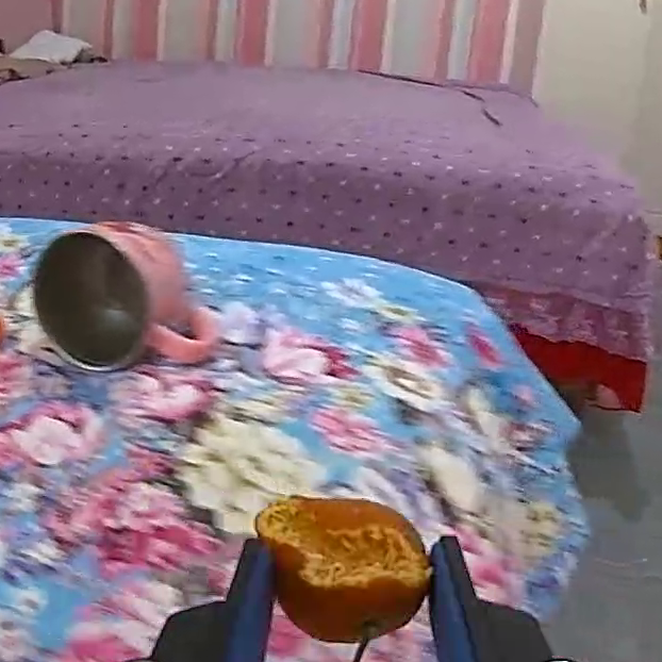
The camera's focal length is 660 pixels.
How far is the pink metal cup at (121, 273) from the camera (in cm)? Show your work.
Actual size ≈ 7.6 cm
Edges: (118, 222), (129, 364)
Size in the image = √((129 − 118)² + (364 − 222)²) = 142 px
Depth = focal length × actual size ÷ size in the image = 660 × 7.6 ÷ 142 = 35.3 cm
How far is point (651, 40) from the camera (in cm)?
191.7
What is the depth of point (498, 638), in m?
0.088
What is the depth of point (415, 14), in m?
2.515
